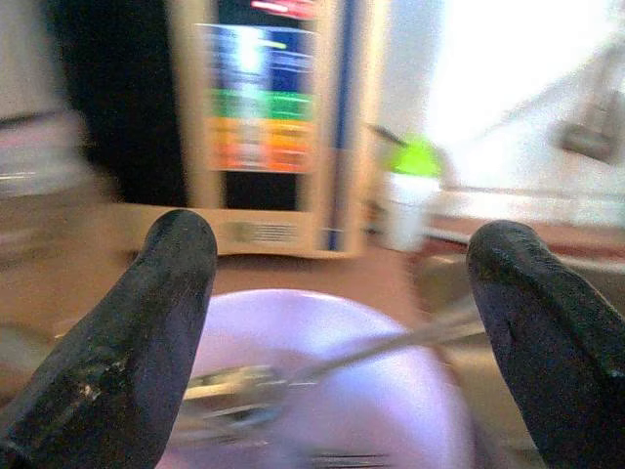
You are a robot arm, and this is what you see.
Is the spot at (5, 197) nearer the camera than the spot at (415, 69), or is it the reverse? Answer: the spot at (5, 197)
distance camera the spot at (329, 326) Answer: 209 mm
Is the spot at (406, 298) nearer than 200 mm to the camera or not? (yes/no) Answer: no
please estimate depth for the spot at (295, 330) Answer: 213 mm
